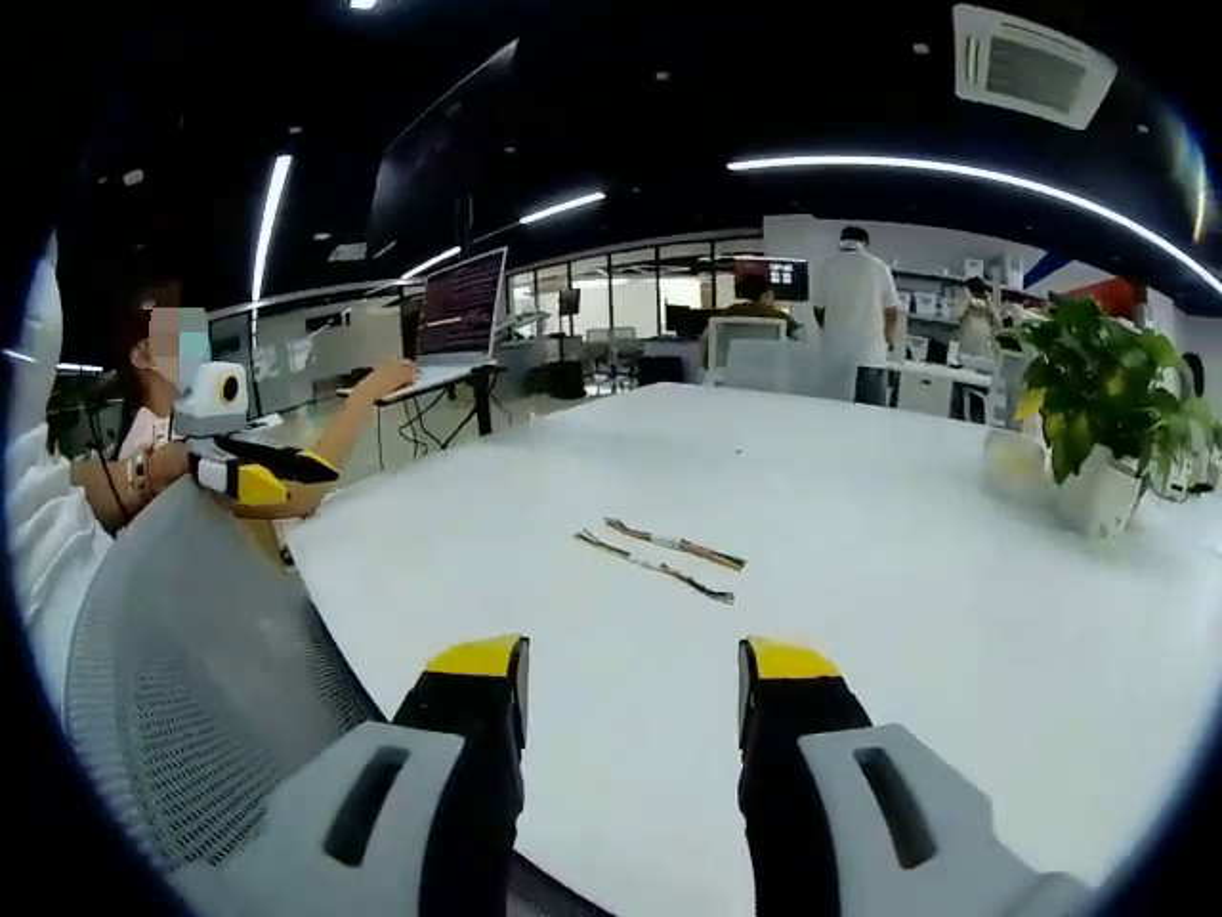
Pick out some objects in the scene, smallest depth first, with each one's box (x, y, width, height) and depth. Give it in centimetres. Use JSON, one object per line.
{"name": "computer monitor", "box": [418, 248, 88, 111], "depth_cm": 81.6}
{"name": "computer monitor", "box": [733, 256, 77, 46], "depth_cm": 297.8}
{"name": "white ceiling air conditioner", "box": [328, 243, 39, 19], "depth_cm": 404.4}
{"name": "computer monitor", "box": [558, 288, 22, 29], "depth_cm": 504.2}
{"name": "computer monitor", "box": [664, 304, 27, 34], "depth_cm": 522.3}

